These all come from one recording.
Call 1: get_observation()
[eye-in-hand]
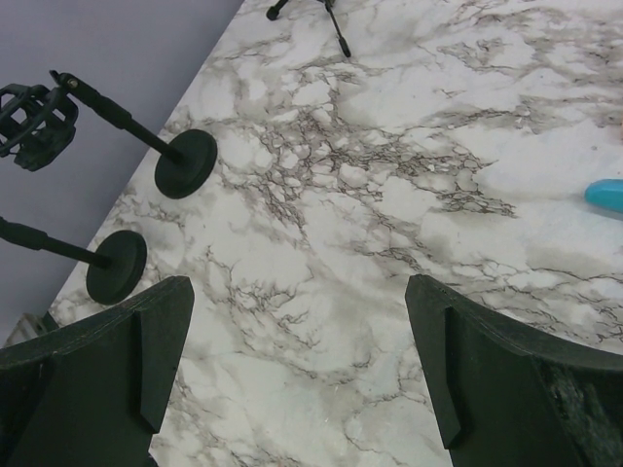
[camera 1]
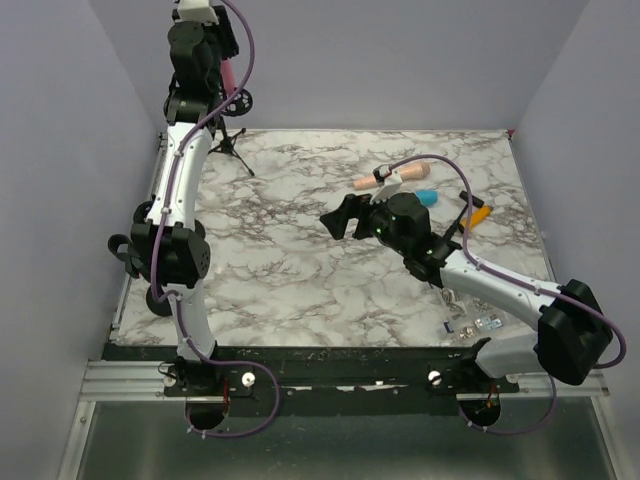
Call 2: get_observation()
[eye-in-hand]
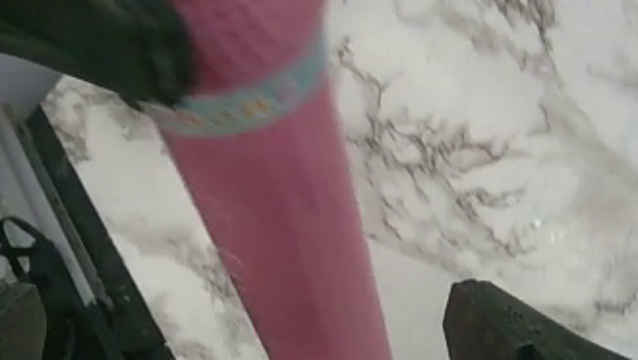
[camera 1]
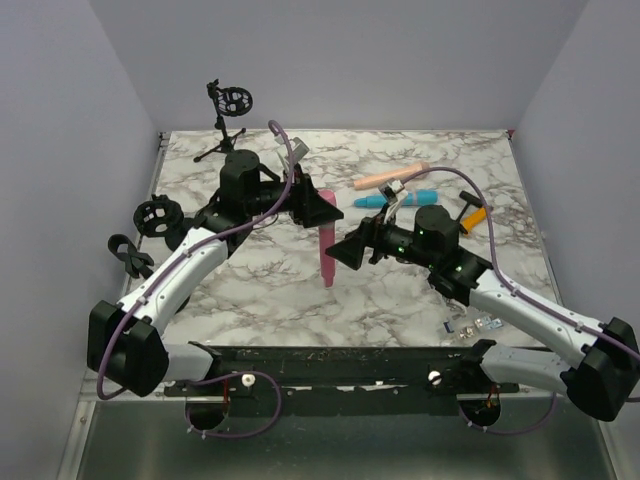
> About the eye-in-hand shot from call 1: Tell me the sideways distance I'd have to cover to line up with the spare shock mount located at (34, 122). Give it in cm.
Left 26.4 cm
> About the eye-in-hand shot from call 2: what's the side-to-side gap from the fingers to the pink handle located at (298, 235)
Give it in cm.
Right 1.1 cm
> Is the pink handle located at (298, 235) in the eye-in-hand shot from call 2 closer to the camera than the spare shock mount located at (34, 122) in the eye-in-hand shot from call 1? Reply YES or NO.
YES
